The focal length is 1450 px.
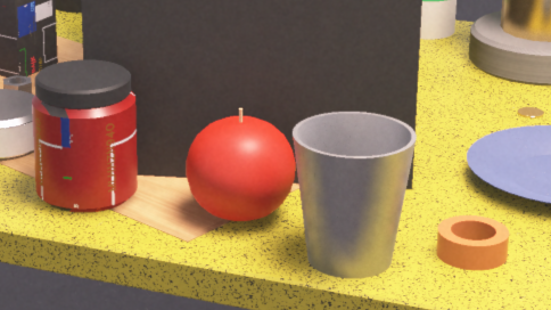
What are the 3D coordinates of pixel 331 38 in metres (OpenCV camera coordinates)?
(0.043, -0.089, 1.100)

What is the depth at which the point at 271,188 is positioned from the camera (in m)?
1.051

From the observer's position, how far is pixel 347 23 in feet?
3.590

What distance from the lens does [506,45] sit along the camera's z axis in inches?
53.80

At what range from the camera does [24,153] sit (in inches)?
46.66

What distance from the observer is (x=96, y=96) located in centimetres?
105.7

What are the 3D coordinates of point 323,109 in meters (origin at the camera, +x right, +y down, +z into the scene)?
(0.037, -0.035, 1.123)

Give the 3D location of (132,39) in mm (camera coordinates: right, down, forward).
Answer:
(-111, -89, 1114)

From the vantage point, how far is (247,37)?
3.627 ft

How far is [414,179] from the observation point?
116.3 centimetres

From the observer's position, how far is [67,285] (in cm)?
252.4

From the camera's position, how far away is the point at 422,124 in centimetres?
127.2
